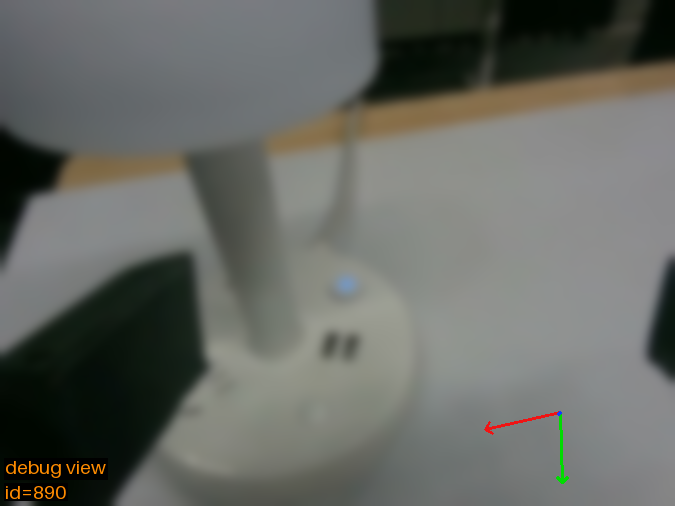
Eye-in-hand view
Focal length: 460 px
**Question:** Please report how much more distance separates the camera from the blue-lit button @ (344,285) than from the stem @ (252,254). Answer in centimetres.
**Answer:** roughly 5.9 cm

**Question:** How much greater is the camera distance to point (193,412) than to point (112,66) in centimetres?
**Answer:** roughly 8.9 cm

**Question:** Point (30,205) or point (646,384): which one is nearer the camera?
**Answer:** point (646,384)

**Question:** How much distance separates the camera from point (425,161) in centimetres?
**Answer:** roughly 34.5 cm

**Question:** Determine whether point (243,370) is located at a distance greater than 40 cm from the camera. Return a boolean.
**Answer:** false

